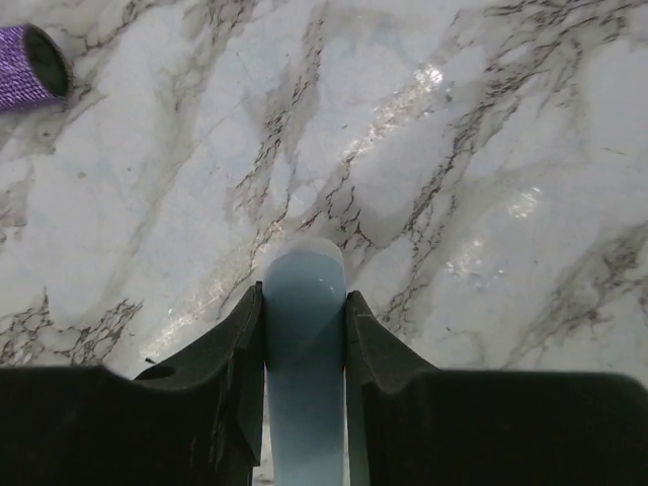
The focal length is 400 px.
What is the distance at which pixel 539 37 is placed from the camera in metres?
0.215

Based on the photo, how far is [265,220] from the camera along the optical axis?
22.9cm

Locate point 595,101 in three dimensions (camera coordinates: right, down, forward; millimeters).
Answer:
(150, -82, 219)

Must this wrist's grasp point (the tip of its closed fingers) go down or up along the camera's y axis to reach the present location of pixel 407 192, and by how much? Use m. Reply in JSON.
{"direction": "up", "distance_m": 0.050}

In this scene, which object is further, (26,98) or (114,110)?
(114,110)

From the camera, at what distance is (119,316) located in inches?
9.31

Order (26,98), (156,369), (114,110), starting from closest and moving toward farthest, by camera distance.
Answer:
1. (156,369)
2. (26,98)
3. (114,110)

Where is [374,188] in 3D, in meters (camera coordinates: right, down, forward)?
(0.027, -0.034, 0.226)

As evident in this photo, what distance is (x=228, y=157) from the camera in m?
0.224

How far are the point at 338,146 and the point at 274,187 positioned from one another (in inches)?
1.69

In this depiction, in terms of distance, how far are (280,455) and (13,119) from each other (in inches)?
9.14

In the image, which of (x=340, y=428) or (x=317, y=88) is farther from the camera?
(x=317, y=88)

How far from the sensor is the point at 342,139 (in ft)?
0.731

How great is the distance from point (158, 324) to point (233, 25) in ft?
0.578

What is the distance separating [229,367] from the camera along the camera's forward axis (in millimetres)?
79

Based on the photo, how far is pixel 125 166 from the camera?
22.5 cm

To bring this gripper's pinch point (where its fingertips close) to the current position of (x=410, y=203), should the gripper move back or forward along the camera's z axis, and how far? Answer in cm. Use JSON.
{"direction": "forward", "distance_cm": 7.8}

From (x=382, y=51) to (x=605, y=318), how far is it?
20.4 cm

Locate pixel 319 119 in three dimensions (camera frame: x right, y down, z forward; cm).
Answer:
(-0.4, -7.1, 22.1)

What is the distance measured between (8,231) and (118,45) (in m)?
0.126

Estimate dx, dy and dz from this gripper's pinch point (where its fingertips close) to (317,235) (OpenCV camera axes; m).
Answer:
(0.001, -0.026, 0.080)

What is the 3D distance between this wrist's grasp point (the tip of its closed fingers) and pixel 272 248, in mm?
87

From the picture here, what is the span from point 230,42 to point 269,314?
0.166 metres

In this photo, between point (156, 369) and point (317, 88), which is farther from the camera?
point (317, 88)

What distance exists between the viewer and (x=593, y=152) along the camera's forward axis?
223 mm

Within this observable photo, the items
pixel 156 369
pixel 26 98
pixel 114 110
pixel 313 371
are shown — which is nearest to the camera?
pixel 156 369

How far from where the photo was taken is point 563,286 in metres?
0.232
